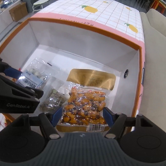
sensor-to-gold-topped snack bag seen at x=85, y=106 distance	5 inches
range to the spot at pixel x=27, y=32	8 inches
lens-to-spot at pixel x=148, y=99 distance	10 inches
